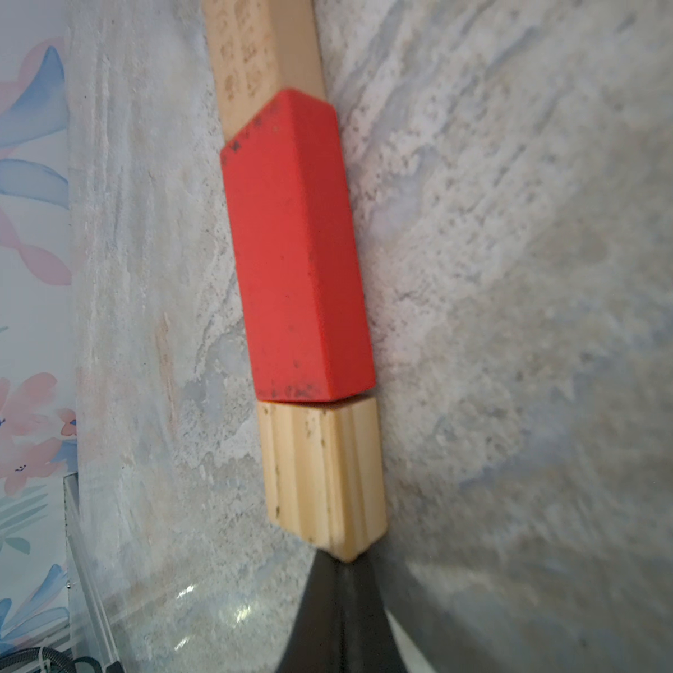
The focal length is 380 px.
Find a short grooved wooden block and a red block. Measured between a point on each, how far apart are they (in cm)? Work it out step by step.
Short grooved wooden block: pixel (319, 440), depth ≈ 8.0 cm
Red block: pixel (285, 178), depth ≈ 8.0 cm
Difference in the image plane ≈ 5.2 cm
Depth difference = 8.0 - 8.0 = 0.0 cm
Distance = √(difference in the image plane² + depth difference²) = √(5.2² + 0.0²) = 5.2 cm
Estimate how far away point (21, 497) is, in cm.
42.7
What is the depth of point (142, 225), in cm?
18.0
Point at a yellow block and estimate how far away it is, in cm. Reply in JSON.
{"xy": [263, 33], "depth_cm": 8.0}
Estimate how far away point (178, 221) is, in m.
0.152
